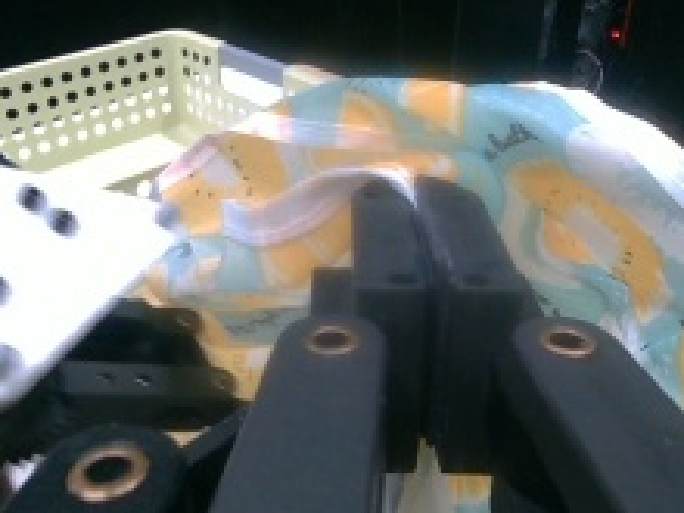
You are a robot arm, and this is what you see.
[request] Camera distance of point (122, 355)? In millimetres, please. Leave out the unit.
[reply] 187
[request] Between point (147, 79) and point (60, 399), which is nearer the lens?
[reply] point (60, 399)
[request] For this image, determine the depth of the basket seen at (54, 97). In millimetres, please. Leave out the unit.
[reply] 497
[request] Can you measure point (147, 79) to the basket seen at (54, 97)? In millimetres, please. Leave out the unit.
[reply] 76
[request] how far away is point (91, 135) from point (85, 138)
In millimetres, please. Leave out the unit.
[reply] 5
